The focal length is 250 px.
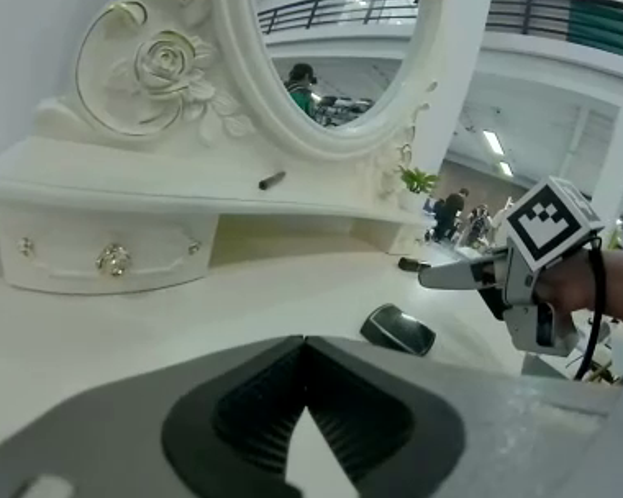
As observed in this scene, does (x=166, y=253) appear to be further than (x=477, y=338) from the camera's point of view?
No

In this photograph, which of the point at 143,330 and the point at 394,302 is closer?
the point at 143,330

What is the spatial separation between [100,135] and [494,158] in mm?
5003

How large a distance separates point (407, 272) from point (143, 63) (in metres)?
0.496

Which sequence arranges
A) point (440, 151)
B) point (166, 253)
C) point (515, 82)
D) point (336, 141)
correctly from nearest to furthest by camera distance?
point (166, 253) < point (336, 141) < point (440, 151) < point (515, 82)

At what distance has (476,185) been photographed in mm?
3857

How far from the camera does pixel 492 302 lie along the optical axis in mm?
245

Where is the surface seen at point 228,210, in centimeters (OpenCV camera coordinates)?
(-6.7, -3.1, 19.3)

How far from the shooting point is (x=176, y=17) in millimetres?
163

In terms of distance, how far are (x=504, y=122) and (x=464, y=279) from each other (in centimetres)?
433.7

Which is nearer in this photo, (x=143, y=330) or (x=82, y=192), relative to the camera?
(x=82, y=192)

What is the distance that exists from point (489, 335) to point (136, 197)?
474mm

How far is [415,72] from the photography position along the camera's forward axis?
1.489 ft

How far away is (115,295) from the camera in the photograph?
16.6cm

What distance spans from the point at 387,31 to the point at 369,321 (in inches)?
161.01

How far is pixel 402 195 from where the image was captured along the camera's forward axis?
21.60 inches

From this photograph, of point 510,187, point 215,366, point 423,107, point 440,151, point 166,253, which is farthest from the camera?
point 510,187

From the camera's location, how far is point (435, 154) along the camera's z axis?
723 mm

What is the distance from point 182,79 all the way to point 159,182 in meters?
0.128

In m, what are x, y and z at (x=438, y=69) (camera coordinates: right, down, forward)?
(0.319, -0.427, 0.475)

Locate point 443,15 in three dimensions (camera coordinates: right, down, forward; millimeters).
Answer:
(317, -523, 384)

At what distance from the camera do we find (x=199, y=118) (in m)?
0.242

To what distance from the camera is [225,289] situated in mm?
234
